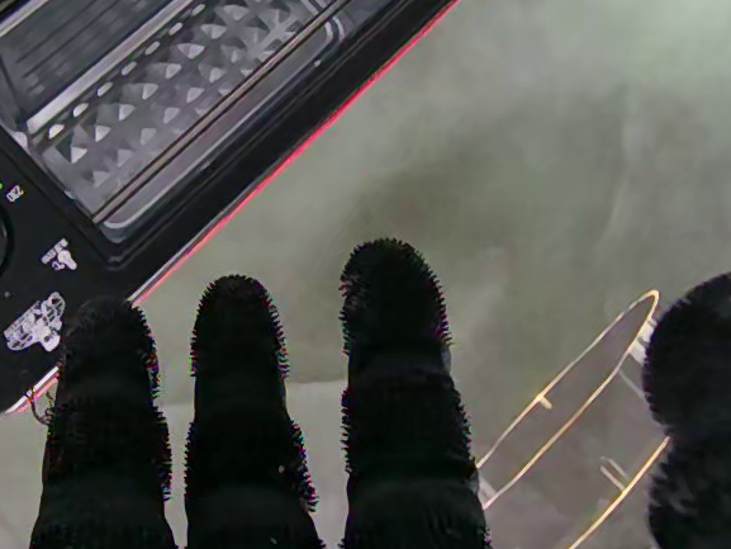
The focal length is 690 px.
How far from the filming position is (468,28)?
0.828 m

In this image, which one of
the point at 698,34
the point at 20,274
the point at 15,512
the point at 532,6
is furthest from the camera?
the point at 698,34

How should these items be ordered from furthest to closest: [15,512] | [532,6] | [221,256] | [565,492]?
[532,6] > [565,492] > [221,256] > [15,512]

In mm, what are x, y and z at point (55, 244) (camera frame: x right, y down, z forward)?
(-113, -11, 239)

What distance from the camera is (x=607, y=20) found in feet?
2.946

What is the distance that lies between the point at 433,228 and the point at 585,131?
238 mm

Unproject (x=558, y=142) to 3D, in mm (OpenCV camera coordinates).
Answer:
(221, -157, 855)

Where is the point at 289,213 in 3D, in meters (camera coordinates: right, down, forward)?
(-0.081, -0.064, 0.723)

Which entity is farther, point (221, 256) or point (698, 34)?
point (698, 34)

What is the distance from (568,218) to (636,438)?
0.245 metres

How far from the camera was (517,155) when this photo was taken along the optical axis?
32.83 inches

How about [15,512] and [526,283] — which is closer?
[15,512]

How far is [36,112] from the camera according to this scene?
39.8 cm

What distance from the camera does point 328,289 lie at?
28.84 inches

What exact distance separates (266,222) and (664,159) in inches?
19.89

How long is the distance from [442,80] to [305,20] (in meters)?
0.381

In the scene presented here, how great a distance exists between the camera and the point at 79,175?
42.3 centimetres

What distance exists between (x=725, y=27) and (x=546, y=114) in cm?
30.7

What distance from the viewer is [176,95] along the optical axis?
44.0cm

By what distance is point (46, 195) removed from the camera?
241 millimetres

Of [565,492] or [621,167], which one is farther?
[621,167]

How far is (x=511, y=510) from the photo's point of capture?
761 millimetres

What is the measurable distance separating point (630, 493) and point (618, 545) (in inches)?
2.14
